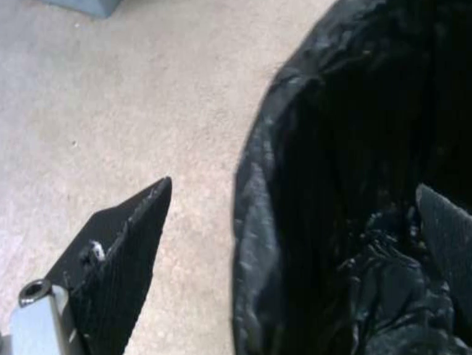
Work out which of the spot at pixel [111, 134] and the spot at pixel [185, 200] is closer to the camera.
The spot at pixel [185, 200].
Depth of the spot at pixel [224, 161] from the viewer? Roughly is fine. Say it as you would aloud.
Forty-three centimetres.
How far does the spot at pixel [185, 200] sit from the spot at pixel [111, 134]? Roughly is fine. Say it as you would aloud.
Sixteen centimetres.
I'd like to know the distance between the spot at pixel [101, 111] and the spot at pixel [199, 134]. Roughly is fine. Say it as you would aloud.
Eighteen centimetres.
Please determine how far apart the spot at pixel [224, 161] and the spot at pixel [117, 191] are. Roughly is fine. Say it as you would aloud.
Sixteen centimetres.
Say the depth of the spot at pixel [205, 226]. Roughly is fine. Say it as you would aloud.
Forty centimetres.
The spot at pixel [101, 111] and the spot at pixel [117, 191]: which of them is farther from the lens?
The spot at pixel [101, 111].
